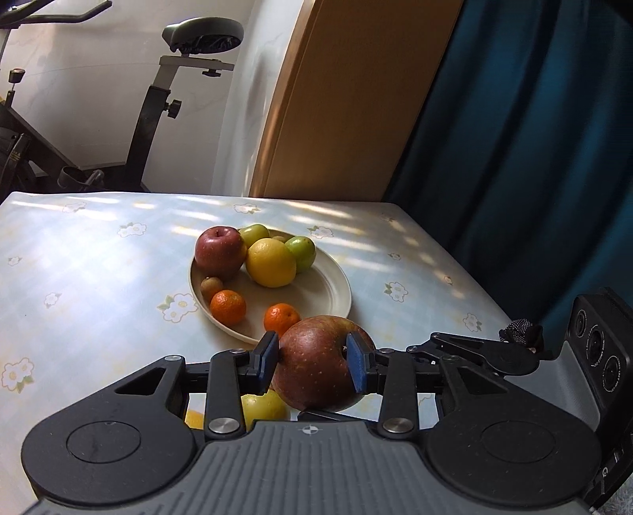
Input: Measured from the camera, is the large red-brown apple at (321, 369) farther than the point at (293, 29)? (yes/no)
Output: No
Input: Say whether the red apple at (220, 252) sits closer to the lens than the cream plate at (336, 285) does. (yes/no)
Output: Yes
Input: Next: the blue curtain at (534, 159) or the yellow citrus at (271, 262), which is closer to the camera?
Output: The yellow citrus
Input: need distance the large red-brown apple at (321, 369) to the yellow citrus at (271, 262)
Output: 202 mm
